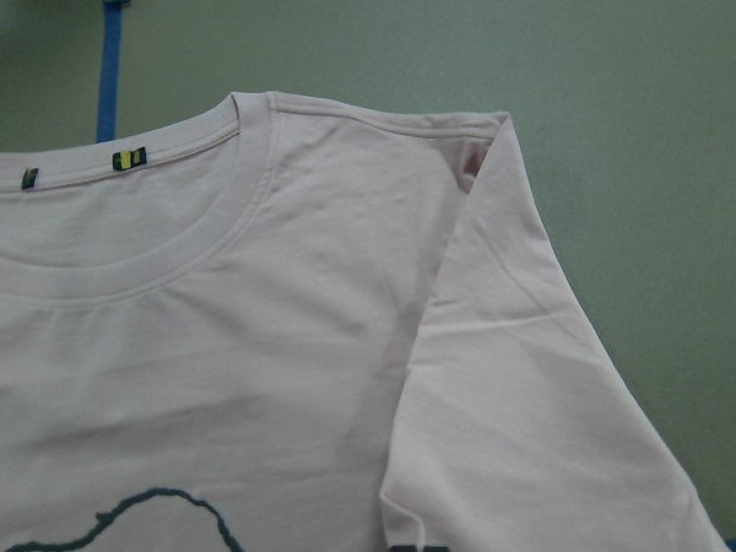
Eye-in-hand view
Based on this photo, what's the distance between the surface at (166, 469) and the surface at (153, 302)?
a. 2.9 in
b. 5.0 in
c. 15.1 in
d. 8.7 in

a. 2.9 in

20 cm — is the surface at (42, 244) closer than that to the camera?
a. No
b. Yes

a. No

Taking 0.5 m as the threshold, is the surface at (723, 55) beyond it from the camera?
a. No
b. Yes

a. No

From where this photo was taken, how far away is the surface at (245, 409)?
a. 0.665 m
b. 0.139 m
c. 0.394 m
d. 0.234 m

d. 0.234 m

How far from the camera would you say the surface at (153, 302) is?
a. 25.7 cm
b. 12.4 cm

a. 25.7 cm

